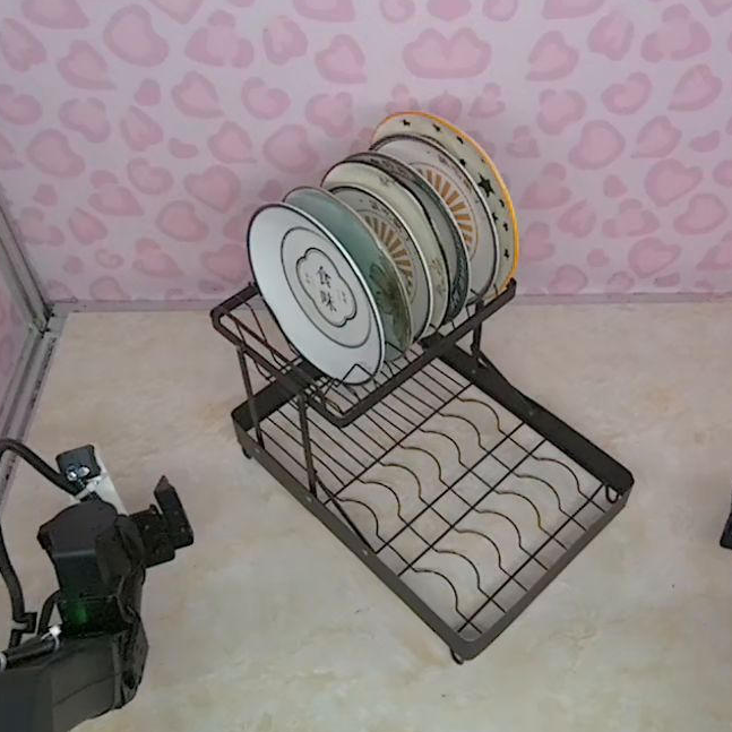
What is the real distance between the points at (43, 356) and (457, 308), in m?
0.662
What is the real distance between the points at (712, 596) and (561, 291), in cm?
49.7
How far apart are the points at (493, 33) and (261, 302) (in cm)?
40.7
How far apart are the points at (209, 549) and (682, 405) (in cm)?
63.2
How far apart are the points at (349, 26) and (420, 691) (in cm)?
73.3
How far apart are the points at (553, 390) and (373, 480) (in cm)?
28.3
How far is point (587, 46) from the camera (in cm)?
98.0
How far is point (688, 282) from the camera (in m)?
1.255
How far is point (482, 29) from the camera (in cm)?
96.2
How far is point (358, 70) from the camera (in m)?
1.000
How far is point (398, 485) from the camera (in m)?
1.029
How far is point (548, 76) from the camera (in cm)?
99.8
